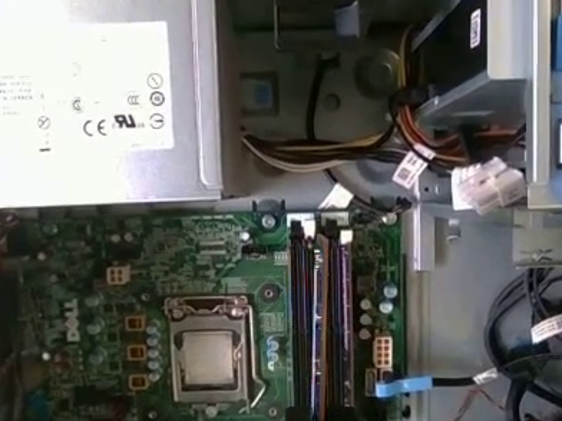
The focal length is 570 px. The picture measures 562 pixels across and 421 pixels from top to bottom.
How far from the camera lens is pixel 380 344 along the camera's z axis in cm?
33.2

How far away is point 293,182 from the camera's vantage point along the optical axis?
0.348 meters

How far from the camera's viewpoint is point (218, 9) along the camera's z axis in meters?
0.201

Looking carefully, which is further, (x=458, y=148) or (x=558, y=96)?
(x=458, y=148)

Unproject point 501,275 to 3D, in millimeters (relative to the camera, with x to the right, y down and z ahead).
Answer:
(140, 42, 359)

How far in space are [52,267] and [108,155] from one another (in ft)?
0.566

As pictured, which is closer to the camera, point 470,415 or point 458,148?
point 458,148

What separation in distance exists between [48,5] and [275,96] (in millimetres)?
170

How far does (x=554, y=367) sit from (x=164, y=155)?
29.4cm

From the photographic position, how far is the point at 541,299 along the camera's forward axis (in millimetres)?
337

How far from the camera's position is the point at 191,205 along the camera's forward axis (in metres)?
0.341

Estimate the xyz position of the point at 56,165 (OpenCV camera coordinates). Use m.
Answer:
(-0.078, -0.015, 0.197)

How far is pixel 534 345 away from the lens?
35.1cm

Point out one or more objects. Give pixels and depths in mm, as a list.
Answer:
- processor [205,361]: 337 mm

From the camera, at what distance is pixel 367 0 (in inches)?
7.80

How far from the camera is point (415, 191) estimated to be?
34.7 centimetres

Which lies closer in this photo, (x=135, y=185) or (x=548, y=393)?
(x=135, y=185)

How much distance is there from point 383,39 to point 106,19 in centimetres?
19.5
